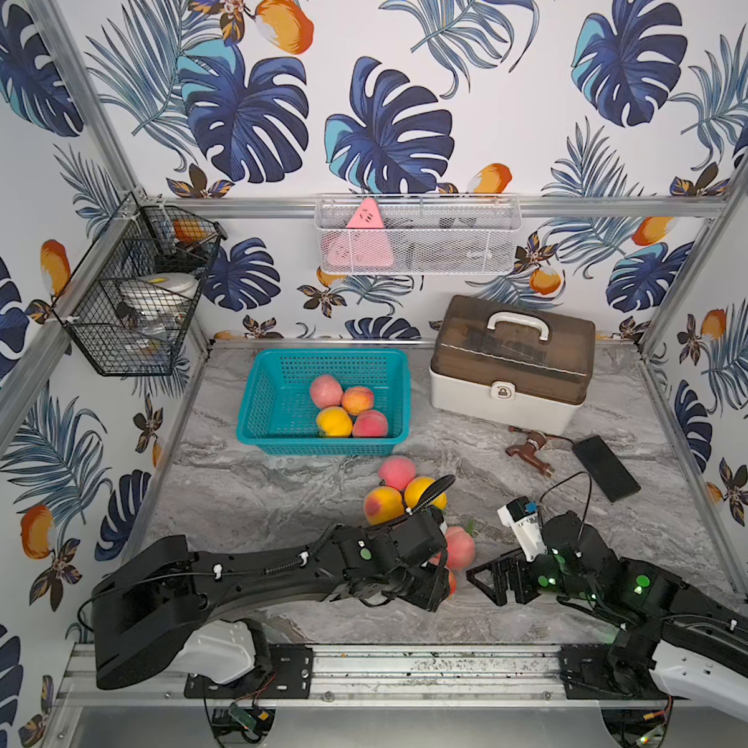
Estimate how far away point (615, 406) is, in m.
1.11
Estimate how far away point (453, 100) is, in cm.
80.7
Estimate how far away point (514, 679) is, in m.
0.77
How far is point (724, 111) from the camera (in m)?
0.83
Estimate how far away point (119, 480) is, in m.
0.92
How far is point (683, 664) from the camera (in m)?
0.61
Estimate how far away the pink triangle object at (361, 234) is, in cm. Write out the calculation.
True size ≈ 12.4 cm
Opposite edges: (361, 202), (361, 267)
Size in the image = 267 - 202 = 65 px
Focal length ≈ 470 px
Depth = focal length * true size / size in the image = 470 * 12.4 / 65 = 89.7 cm
